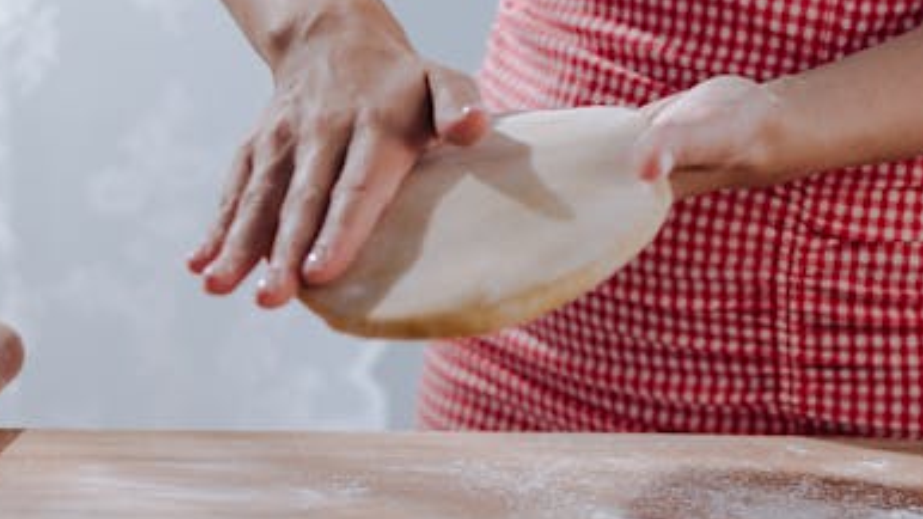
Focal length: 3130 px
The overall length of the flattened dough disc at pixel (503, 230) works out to 0.6 ft.
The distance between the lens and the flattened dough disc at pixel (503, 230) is 5.5 ft.
